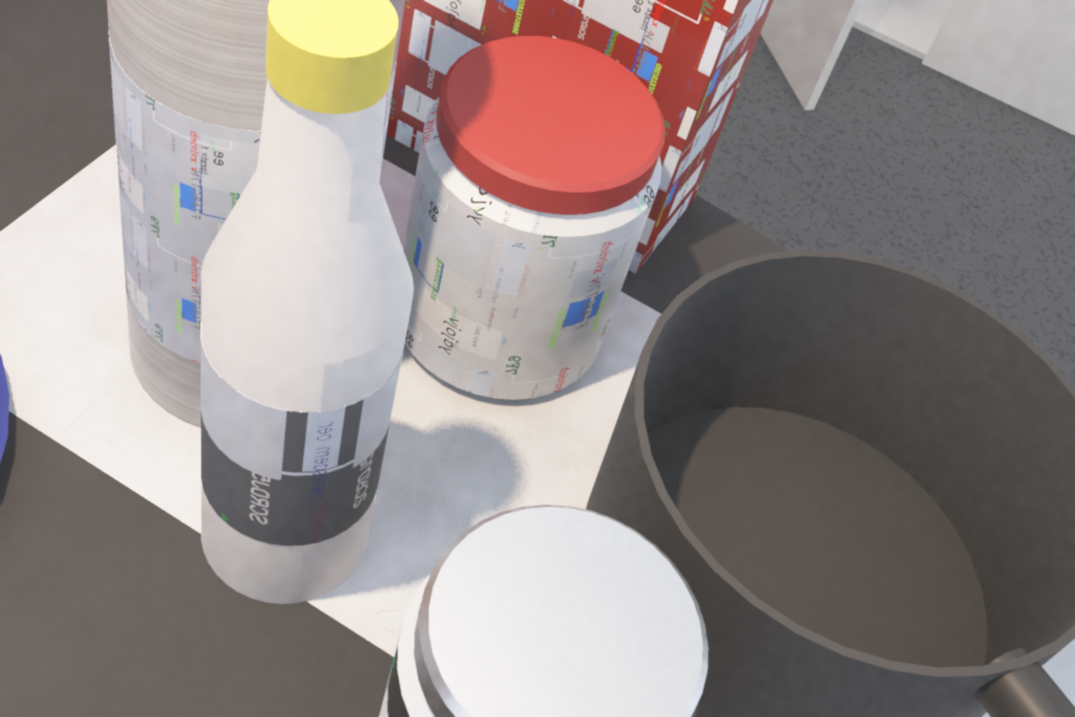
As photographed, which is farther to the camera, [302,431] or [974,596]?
[974,596]

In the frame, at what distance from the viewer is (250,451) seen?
400mm

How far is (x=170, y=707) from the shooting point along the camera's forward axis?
438 millimetres

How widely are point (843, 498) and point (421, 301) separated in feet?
0.616

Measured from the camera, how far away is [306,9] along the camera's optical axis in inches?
12.22

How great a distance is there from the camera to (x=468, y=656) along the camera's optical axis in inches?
12.29

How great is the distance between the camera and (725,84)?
55.5cm

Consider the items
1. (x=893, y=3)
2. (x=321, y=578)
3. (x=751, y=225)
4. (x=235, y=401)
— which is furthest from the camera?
(x=893, y=3)

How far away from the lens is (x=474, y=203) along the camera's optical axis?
1.524 feet

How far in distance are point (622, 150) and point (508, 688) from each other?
221 millimetres

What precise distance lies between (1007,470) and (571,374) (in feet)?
0.565

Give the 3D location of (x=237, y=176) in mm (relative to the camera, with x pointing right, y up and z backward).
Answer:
(-91, 55, -404)

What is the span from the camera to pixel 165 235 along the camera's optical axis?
0.433 metres

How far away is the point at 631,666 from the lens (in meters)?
0.319

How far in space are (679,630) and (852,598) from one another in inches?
8.09

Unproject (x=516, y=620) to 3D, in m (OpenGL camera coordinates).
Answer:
(-0.005, -0.063, -0.321)

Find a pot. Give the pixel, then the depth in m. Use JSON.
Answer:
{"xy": [854, 490], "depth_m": 0.545}

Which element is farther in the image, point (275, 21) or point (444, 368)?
point (444, 368)
